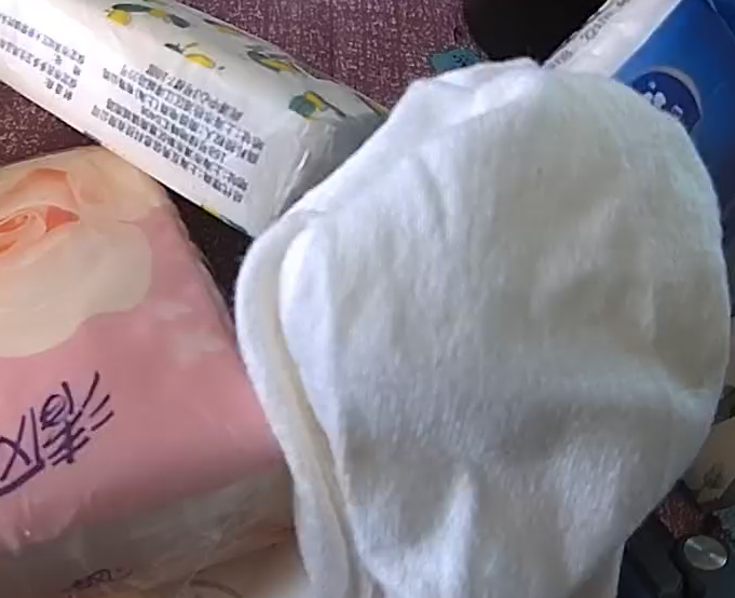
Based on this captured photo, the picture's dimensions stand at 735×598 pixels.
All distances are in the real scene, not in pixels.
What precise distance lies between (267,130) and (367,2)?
0.373 ft

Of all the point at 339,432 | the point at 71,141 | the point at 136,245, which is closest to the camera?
the point at 339,432

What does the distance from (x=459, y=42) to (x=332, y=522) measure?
15.0 centimetres

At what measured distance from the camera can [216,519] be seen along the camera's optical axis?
73 mm

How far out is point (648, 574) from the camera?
0.077 metres

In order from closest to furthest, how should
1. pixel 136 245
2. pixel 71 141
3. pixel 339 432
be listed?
pixel 339 432 → pixel 136 245 → pixel 71 141

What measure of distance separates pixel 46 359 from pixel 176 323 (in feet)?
0.055

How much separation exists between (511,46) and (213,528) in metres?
0.141

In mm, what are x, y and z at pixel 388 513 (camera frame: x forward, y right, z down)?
(63, 3, 21)

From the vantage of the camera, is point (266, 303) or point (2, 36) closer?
point (266, 303)

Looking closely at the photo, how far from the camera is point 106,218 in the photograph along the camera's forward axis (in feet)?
0.291

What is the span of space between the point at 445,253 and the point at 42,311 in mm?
52

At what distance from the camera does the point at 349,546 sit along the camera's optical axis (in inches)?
2.61

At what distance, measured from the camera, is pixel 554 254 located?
6.3 cm

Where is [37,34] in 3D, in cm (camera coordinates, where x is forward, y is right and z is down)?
(9.1, -5.2, -4.3)

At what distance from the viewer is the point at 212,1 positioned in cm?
17.0

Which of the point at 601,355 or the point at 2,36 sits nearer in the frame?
the point at 601,355

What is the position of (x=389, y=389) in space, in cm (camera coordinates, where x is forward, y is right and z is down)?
(6.1, 0.2, 0.8)

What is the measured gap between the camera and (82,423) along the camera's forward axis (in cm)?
6.9

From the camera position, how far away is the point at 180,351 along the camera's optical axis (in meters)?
0.076

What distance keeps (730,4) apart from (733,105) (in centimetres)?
1.4

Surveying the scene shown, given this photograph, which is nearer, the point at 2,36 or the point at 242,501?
the point at 242,501

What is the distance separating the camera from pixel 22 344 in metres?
0.075
